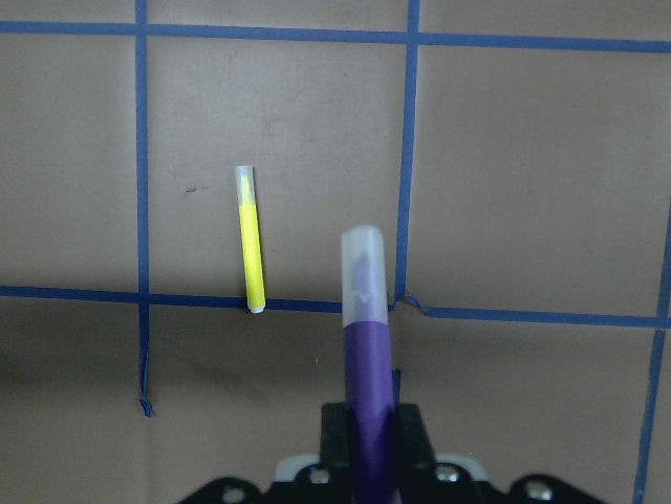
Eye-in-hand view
Operator: Checking: how far is the spot at (x=29, y=302) from my camera right now?
Robot: 18.0 inches
Operator: depth from camera for the spot at (x=121, y=138)
Robot: 17.2 inches
Operator: Quick one: depth of the spot at (x=567, y=46)?
Robot: 16.5 inches
